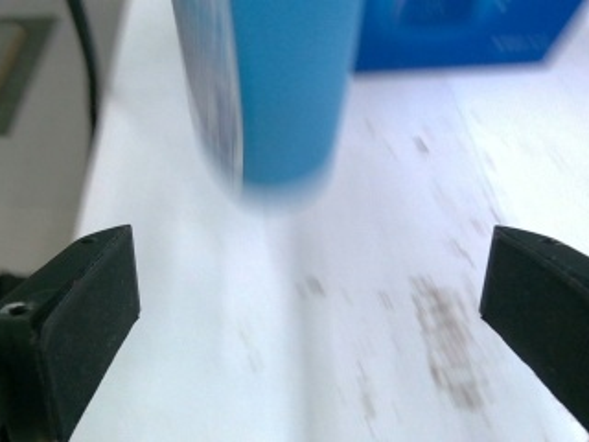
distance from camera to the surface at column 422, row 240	27 cm
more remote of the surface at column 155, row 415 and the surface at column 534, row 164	the surface at column 534, row 164
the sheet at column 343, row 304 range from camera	25 cm
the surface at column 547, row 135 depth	32 cm
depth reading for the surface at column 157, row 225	28 cm
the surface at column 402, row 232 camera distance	28 cm
